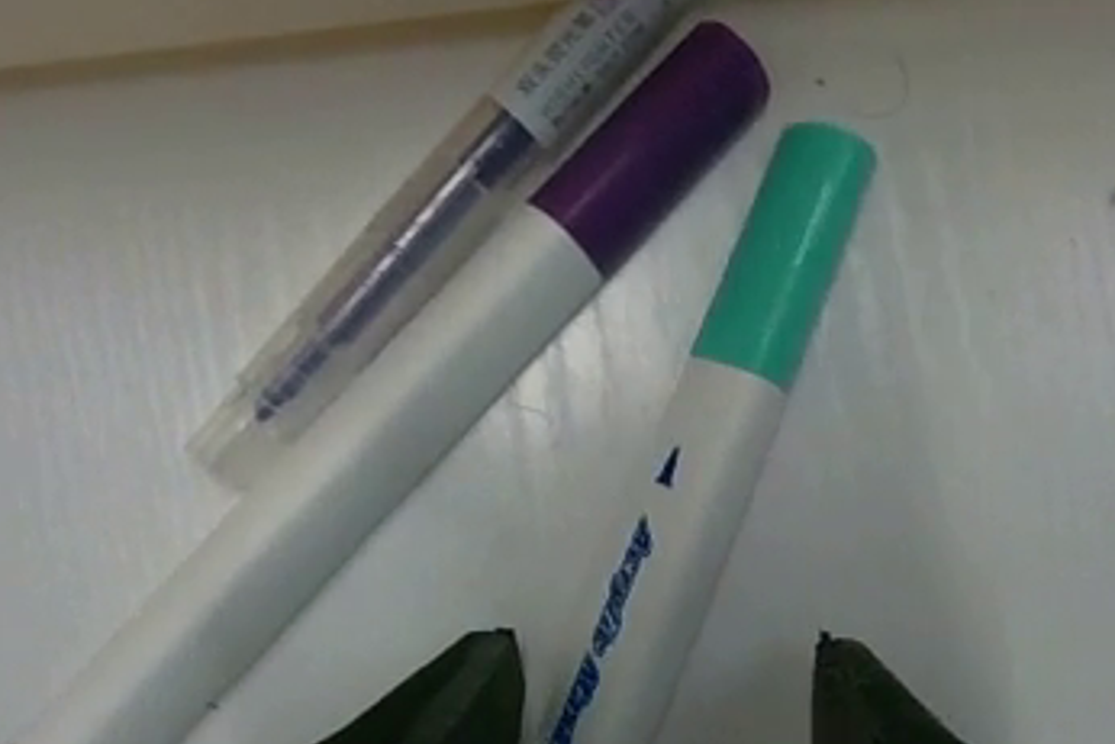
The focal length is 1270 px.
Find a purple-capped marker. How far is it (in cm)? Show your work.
Pixel: (349, 475)
Endpoints: (337, 404), (420, 480)
Size in the image = √((420 - 337)² + (480 - 404)²) = 113 px
Real size ≈ 1.3 cm
Distance = focal length · real size / size in the image = 1270 · 1.3 / 113 = 14.6 cm
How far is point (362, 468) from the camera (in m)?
0.149
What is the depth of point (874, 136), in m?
0.153
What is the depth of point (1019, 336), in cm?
15.5
